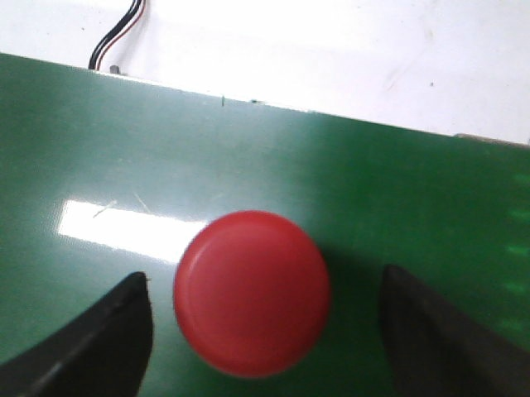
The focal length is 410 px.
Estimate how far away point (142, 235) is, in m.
0.176
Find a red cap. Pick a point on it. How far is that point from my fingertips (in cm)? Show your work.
Where the fingertips would meet: at (272, 300), depth ≈ 11.7 cm
Red cap: at (252, 293), depth ≈ 10.1 cm
Ahead = object depth - fingertip depth = 10.1 - 11.7 = -1.6 cm
Right of the fingertips ≈ -0.6 cm
Down from the fingertips ≈ -0.6 cm
Distance = √(ahead² + right² + down²) = √((-1.6)² + (-0.6)² + (-0.6)²) = 1.8 cm
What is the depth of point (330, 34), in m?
0.268
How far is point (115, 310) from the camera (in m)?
0.090
